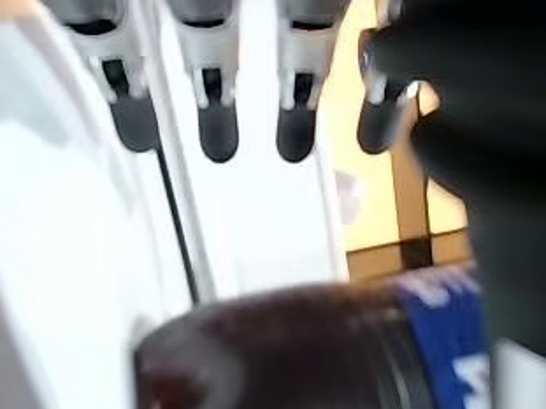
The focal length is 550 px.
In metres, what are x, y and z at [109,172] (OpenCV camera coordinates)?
(-0.050, -0.009, 0.173)

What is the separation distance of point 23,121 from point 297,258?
24.5 cm

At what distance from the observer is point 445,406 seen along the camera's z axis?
0.394 feet

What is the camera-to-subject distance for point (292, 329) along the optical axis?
0.132 metres

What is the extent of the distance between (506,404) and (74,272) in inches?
3.44

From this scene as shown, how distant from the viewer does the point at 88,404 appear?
0.347ft

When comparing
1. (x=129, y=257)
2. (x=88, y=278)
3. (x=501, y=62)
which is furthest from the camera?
(x=129, y=257)

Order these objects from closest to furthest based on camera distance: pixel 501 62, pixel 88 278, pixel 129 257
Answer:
pixel 501 62, pixel 88 278, pixel 129 257

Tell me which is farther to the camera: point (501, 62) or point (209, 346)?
point (209, 346)

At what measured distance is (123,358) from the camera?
0.131m

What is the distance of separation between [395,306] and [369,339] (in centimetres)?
1.2

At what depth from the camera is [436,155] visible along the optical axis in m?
0.066

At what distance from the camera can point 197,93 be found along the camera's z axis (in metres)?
0.150

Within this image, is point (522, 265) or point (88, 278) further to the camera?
point (88, 278)

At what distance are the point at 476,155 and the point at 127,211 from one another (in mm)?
144

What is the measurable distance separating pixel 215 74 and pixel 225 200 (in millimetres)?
202

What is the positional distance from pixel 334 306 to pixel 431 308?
0.024 metres

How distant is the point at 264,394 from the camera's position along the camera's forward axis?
123mm

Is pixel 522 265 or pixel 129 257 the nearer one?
pixel 522 265

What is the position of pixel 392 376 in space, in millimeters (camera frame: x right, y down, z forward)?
(28, 40, 123)

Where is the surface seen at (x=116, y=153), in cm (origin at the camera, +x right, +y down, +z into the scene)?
(-5.4, -1.6, 19.7)

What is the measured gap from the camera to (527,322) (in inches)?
2.41

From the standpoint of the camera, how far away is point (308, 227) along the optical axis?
34.4cm
